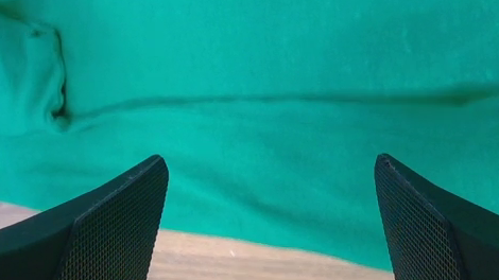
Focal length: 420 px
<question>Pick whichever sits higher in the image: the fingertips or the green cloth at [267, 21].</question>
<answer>the green cloth at [267, 21]</answer>
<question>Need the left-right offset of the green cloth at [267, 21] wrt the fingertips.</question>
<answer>left by 0.4 centimetres</answer>
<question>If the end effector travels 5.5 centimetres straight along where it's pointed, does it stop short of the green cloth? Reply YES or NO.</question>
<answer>YES</answer>
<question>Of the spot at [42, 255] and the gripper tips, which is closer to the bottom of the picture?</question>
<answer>the spot at [42, 255]</answer>
